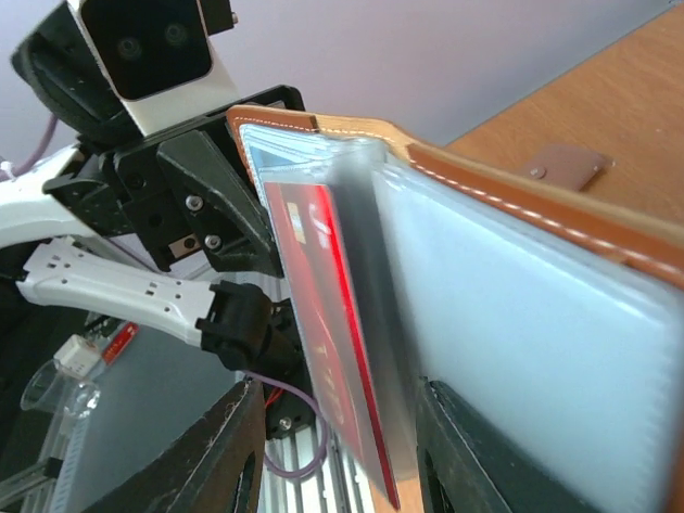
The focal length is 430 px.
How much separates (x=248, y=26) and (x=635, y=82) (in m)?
0.514

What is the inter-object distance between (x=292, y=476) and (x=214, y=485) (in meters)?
0.457

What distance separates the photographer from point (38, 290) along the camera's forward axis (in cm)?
43.0

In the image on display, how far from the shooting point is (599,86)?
57.3cm

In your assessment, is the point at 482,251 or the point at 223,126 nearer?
the point at 482,251

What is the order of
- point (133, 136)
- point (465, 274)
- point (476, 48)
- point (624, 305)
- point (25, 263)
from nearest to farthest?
point (624, 305) → point (465, 274) → point (133, 136) → point (25, 263) → point (476, 48)

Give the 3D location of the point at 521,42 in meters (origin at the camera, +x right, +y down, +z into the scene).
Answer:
(0.278, -0.331, 0.653)

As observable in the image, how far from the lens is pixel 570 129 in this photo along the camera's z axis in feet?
1.827

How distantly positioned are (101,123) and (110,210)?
0.073 metres

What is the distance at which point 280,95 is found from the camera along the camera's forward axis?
0.698 ft

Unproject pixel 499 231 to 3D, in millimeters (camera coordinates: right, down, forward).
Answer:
(23, -4, 63)

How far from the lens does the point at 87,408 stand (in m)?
0.766

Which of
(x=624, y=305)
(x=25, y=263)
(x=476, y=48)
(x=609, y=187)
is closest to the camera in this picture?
(x=624, y=305)

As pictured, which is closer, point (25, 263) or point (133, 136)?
point (133, 136)

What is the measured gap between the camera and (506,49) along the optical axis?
65.7 cm

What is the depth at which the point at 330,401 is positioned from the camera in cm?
13.6

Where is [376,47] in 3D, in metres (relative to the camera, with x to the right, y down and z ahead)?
(0.050, -0.307, 0.620)

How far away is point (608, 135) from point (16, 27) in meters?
0.753

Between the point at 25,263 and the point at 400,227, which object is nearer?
the point at 400,227

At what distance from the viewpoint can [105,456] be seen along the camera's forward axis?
0.669 metres

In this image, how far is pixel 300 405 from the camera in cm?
51.6

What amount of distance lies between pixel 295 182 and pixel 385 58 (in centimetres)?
60.3

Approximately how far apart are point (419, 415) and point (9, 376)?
375.8 cm
